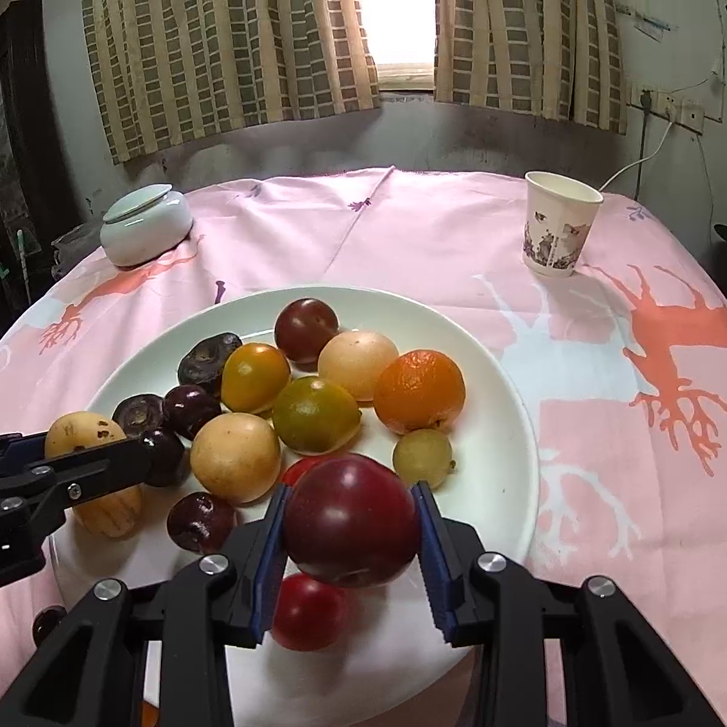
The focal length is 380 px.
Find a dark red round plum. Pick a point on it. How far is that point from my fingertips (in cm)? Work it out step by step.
Where the fingertips would meet: at (357, 501), depth ≈ 12.9 cm
Dark red round plum: at (353, 518), depth ≈ 9.3 cm
Ahead = object depth − fingertip depth = 9.3 − 12.9 = -3.6 cm
Right of the fingertips ≈ -0.1 cm
Down from the fingertips ≈ -0.5 cm
Straight-line distance = √(ahead² + right² + down²) = √((-3.6)² + (-0.1)² + (-0.5)²) = 3.6 cm
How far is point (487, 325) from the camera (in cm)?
25.5
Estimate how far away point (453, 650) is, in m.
0.102
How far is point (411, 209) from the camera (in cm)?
40.4
